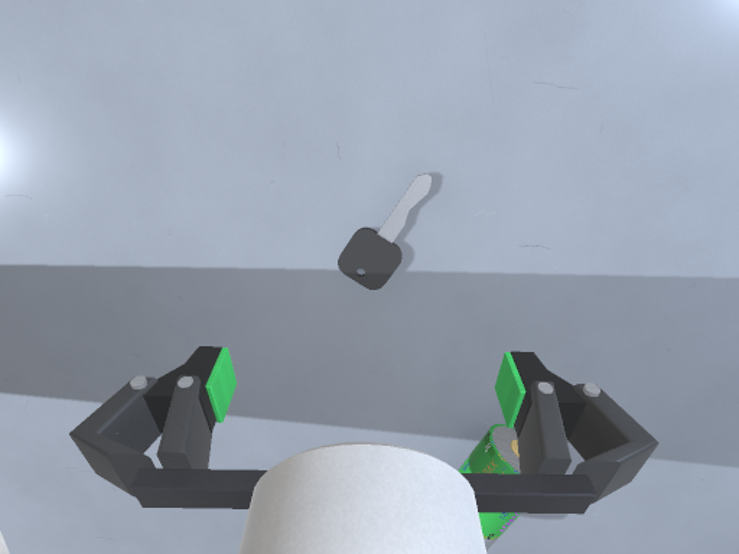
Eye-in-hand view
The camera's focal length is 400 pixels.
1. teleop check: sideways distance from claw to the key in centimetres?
Right by 0.6 cm
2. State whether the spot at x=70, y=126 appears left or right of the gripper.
Left
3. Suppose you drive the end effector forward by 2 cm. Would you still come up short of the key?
Yes
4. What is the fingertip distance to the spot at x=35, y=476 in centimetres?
Roughly 24.4 cm
